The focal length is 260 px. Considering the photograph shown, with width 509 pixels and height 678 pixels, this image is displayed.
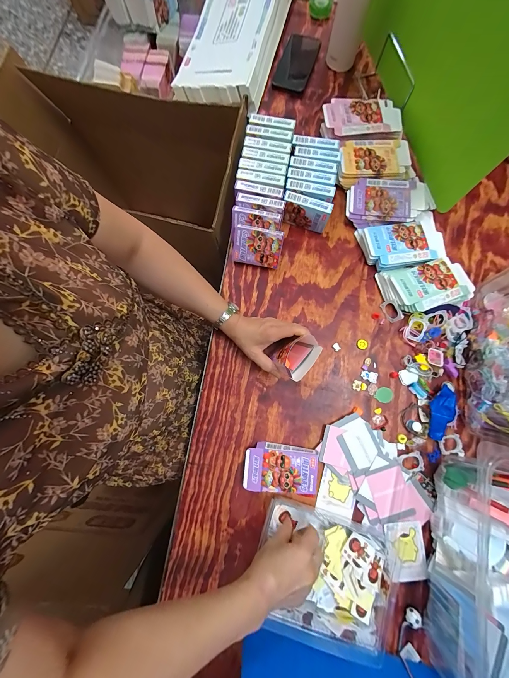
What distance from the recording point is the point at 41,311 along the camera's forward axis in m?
0.199

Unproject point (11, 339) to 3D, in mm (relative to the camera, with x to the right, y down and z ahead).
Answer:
(-176, 0, 190)

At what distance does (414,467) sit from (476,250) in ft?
1.512

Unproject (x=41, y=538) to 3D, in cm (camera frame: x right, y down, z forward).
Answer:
(-45.2, 42.5, 55.9)

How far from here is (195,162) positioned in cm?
71.3

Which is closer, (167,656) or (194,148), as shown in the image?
(167,656)

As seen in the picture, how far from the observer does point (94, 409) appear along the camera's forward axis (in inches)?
9.18

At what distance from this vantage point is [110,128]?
0.696 meters

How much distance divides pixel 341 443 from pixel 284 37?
1007mm

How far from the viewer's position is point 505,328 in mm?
491

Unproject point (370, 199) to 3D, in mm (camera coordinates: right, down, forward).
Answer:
(238, -285, 537)

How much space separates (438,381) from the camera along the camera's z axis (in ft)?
1.621

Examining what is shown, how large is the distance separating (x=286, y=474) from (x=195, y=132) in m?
0.792

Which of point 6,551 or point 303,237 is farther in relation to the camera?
point 303,237

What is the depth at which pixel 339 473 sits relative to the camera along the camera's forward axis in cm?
45.4

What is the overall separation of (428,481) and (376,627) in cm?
24.1

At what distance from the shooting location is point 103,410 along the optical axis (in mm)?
239

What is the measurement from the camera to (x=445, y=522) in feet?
1.400

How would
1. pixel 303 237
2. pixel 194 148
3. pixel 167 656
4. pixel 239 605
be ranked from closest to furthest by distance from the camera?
pixel 167 656
pixel 239 605
pixel 303 237
pixel 194 148

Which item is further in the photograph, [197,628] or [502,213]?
[502,213]

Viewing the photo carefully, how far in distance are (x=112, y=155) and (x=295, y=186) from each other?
0.602 meters

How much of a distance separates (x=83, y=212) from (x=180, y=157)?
0.572 metres

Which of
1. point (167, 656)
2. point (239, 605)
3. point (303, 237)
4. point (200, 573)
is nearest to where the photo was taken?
point (167, 656)
